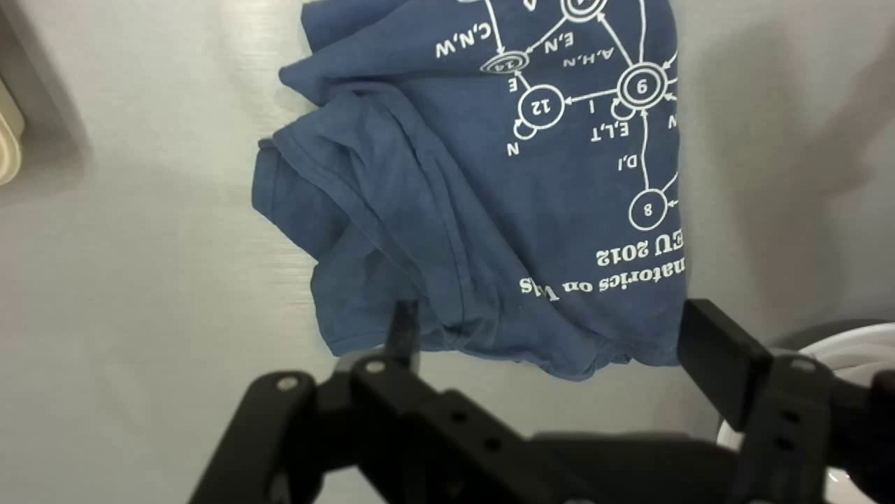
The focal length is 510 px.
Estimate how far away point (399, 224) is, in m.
0.333
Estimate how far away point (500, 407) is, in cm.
45.8
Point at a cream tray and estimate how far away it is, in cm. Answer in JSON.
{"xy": [8, 153], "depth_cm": 30.5}
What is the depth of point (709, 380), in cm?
14.3
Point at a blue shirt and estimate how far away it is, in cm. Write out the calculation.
Pixel: (503, 203)
Edge pixels: (252, 190), (677, 190)
Apparent size = 677 - 252 = 425 px
Actual size ≈ 28.2 cm
Distance = focal length × actual size / apparent size = 510 × 28.2 / 425 = 33.8 cm
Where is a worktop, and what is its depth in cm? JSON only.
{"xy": [174, 316], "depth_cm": 41.4}
